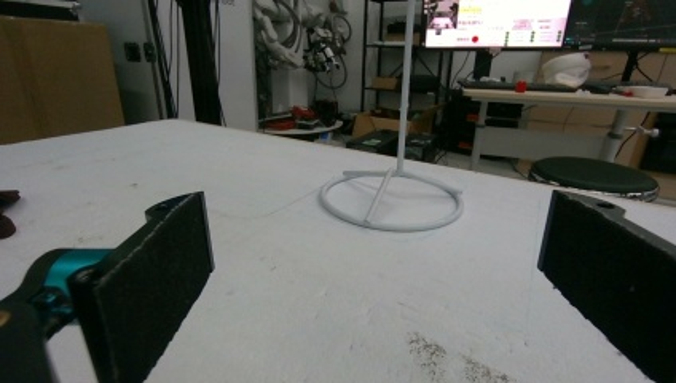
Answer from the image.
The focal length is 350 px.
I'm trying to tell which is farther from the camera, point (335,273) or point (346,101).
Options: point (335,273) | point (346,101)
point (346,101)
I need to know which is nearer the camera, point (59,122) or point (318,51).
Options: point (59,122) | point (318,51)
point (59,122)
Now find how far point (415,203) is from point (121,32).
Options: 2.42 m | 3.64 m
2.42 m
Can you tell how far point (121,32) is from the camera?
Options: 2.07 m | 0.80 m | 1.29 m
2.07 m
the camera and point (203,98) more than 0.67 m apart?
Options: Yes | No
Yes
In the actual world, point (335,273) is how far from point (203,98)?
Options: 5.36 m | 1.43 m | 2.76 m | 0.74 m
1.43 m
Need depth of point (415,203) from the camera.
Options: 0.33 m | 0.19 m
0.33 m
